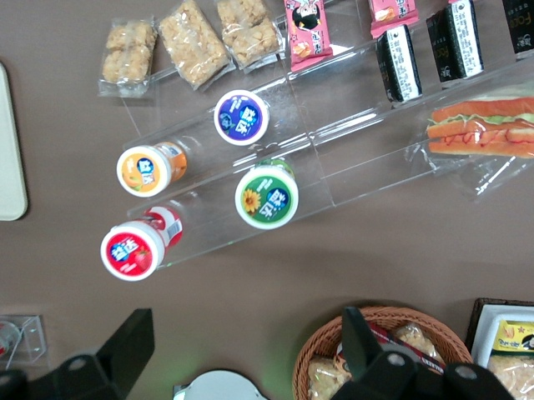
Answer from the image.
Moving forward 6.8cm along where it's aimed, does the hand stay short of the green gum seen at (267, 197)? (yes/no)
yes
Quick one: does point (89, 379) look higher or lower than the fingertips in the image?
lower
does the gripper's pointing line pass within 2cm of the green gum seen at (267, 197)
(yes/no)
no
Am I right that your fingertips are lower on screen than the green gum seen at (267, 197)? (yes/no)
yes
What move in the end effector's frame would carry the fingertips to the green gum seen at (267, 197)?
0.6cm right, then 4.0cm up, then 12.8cm forward
